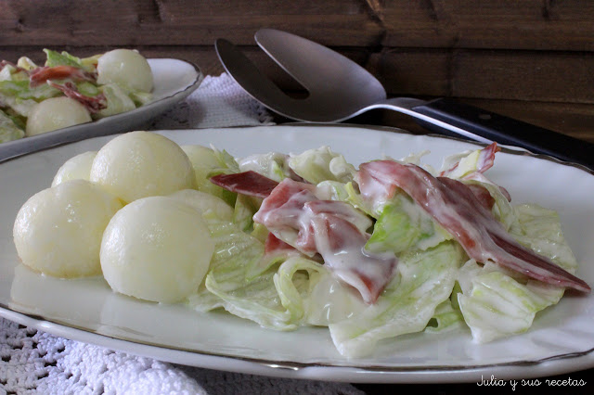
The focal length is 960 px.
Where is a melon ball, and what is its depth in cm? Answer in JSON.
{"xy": [156, 249], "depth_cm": 31.6}
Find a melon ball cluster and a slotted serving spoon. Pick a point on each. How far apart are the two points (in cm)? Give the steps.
Melon ball cluster: at (124, 219), depth ≈ 32.3 cm
Slotted serving spoon: at (368, 93), depth ≈ 60.4 cm
Difference in the image plane ≈ 12.7 cm
Depth difference = 60.4 - 32.3 = 28.1 cm
Straight-line distance = √(difference in the image plane² + depth difference²) = √(12.7² + 28.1²) = 30.8 cm
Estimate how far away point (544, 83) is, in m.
0.634
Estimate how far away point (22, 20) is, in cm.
80.9
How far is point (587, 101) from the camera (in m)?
0.625
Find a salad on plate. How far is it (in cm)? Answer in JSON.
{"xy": [302, 238], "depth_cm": 31.9}
